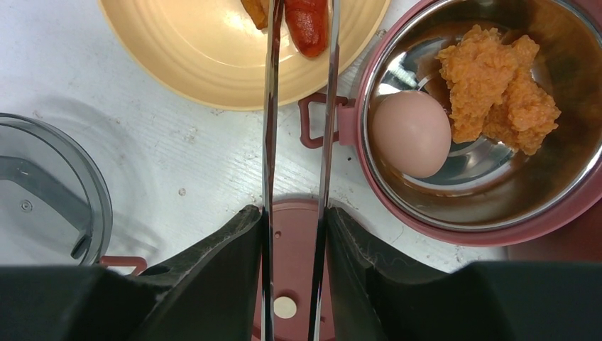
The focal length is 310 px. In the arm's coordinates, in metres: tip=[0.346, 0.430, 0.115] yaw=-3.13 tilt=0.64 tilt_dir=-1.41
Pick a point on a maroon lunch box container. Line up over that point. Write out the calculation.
Maroon lunch box container: pixel (490, 235)
Where the gripper would land: (308, 164)
Offset right in the picture ~ 0.115 m
Offset up in the picture ~ -0.027 m
Picture right, in the arm's axes = (cos(yaw), sin(yaw)) = (cos(-3.13), sin(-3.13)) = (-1.000, -0.012)
Picture up, in the arm's axes = (-sin(yaw), cos(yaw)) = (0.012, -1.000)
Move = offset right * picture right + offset up * picture up = 0.115 * (-1.000, -0.012) + (-0.027) * (0.012, -1.000) = (-0.115, 0.026) m
New position = tip + move = (0.346, 0.430) + (-0.115, 0.026) = (0.231, 0.456) m
Length of the move = sqrt((-0.115)**2 + 0.026**2) = 0.118 m
Lined up to begin with (within 0.02 m)? 0.118 >= 0.02, so no
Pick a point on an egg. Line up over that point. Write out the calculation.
Egg: pixel (412, 134)
Where the gripper would land: (308, 164)
Offset right in the picture ~ 0.067 m
Offset up in the picture ~ 0.030 m
Picture right, in the arm's axes = (cos(yaw), sin(yaw)) = (cos(-3.13), sin(-3.13)) = (-1.000, -0.012)
Picture up, in the arm's axes = (-sin(yaw), cos(yaw)) = (0.012, -1.000)
Move = offset right * picture right + offset up * picture up = 0.067 * (-1.000, -0.012) + 0.030 * (0.012, -1.000) = (-0.067, -0.031) m
New position = tip + move = (0.346, 0.430) + (-0.067, -0.031) = (0.279, 0.399) m
Length of the move = sqrt((-0.067)**2 + (-0.031)**2) = 0.074 m
Lined up to begin with (within 0.02 m)? 0.074 >= 0.02, so no
